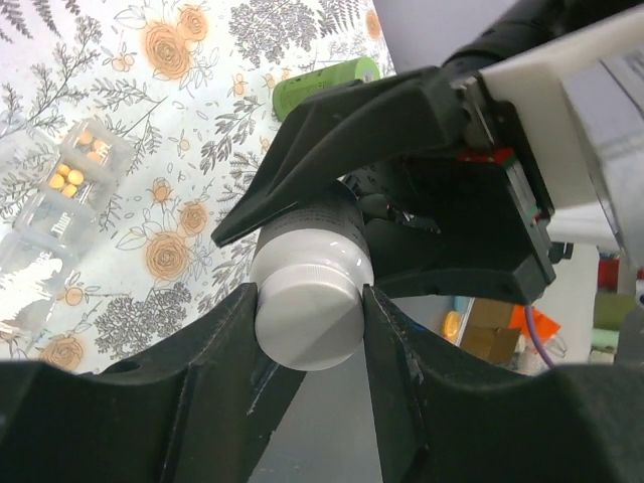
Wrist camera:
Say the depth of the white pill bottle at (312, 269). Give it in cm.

about 13 cm

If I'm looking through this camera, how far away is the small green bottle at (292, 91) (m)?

about 0.41 m

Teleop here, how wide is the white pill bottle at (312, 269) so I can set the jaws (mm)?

about 45 mm

